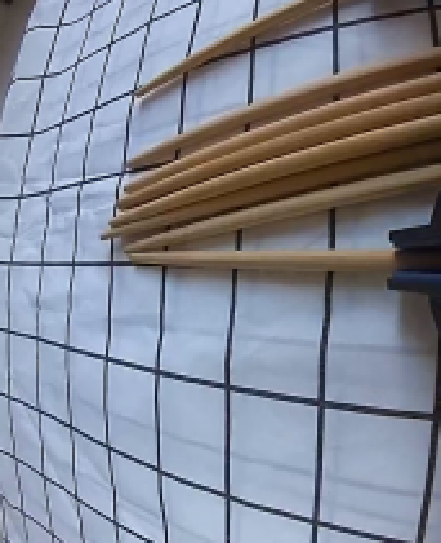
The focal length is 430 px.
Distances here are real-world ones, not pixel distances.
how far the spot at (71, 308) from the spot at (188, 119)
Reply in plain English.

In the real scene, the spot at (71, 308) and the spot at (188, 119) are separated by 12.1 cm, point to point.

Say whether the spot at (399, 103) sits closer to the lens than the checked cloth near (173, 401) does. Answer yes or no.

Yes.

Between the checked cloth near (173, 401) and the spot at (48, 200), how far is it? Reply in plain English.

The 3D distance between the spot at (48, 200) and the checked cloth near (173, 401) comes to 15.9 cm.

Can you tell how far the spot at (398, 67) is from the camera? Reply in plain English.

The camera is separated from the spot at (398, 67) by 12.2 cm.

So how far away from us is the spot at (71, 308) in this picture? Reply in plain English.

Relative to the camera, the spot at (71, 308) sits at a depth of 23.2 cm.

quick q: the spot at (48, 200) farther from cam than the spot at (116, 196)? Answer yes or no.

Yes.

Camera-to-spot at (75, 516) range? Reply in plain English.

From the viewpoint of this photo, the spot at (75, 516) is 22.9 cm away.

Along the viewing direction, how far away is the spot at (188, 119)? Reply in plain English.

The estimated depth of the spot at (188, 119) from the camera is 18.8 cm.

